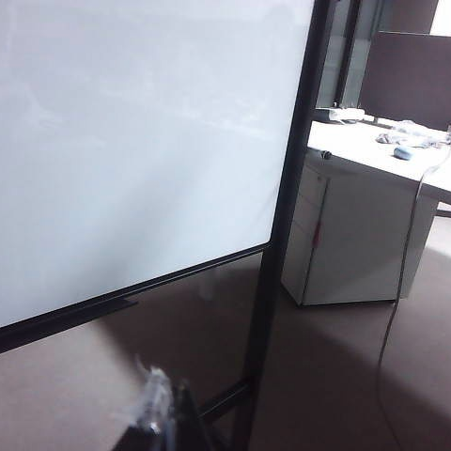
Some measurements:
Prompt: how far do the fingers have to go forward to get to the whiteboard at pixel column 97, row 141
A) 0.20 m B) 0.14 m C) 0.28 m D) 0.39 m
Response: D) 0.39 m

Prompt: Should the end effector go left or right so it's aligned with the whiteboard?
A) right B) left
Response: B) left

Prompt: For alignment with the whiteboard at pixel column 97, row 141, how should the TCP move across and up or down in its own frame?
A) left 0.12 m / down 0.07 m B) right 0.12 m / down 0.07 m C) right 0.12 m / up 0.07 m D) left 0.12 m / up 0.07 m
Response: A) left 0.12 m / down 0.07 m

